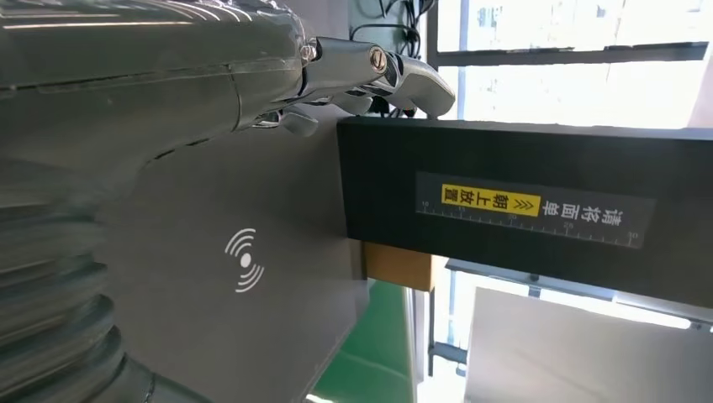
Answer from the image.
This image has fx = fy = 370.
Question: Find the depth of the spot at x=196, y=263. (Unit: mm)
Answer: 249

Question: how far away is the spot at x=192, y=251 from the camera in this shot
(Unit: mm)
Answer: 245

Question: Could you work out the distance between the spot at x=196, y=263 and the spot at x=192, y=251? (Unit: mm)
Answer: 10

